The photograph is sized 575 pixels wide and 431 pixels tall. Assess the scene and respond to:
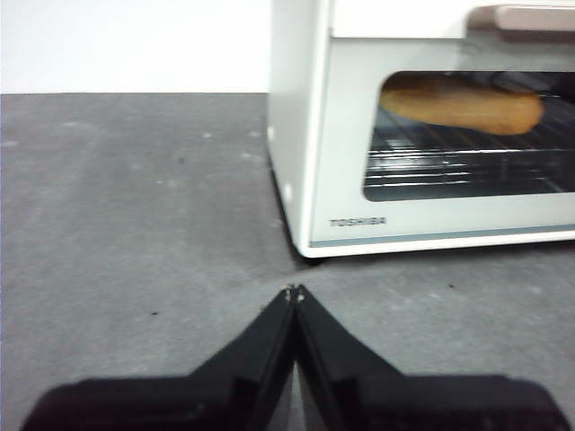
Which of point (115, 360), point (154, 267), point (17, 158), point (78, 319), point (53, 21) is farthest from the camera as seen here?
point (53, 21)

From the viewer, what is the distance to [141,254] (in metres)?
0.332

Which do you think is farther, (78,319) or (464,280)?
(464,280)

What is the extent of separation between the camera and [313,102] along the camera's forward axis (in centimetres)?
23.5

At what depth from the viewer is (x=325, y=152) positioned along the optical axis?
25.3 cm

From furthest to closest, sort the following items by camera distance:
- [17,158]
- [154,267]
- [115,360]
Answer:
[17,158], [154,267], [115,360]

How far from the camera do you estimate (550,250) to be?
1.175 ft

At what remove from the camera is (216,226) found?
0.368m

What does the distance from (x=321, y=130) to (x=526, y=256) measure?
8.93 inches

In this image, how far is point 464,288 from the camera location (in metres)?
0.313

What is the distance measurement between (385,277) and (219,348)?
139 millimetres

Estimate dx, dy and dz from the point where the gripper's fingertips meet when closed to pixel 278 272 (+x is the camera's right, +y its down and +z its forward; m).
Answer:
(-0.014, 0.015, 0.196)

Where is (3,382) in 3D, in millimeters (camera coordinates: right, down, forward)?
(-166, 95, 232)

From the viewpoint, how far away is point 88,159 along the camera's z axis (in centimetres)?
46.9

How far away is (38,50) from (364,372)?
0.741 metres

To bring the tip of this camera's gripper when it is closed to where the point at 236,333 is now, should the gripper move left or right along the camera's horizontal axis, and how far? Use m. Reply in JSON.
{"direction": "left", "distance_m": 0.039}

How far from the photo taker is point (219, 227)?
36.7 centimetres

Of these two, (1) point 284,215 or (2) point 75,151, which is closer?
(1) point 284,215

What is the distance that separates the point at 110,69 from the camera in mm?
662

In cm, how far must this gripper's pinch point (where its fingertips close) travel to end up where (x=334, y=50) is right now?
15.4

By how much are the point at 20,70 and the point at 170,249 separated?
511mm

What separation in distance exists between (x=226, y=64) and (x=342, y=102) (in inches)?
20.08

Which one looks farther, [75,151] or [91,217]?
[75,151]

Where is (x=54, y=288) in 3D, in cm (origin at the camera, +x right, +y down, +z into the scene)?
(-17.3, 5.2, 29.5)

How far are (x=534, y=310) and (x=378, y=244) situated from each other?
12.2 cm

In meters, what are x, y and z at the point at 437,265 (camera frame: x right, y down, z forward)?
(0.118, 0.041, 0.335)

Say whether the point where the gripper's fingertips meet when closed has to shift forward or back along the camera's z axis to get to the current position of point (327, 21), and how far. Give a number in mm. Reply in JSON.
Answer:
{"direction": "forward", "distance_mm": 86}
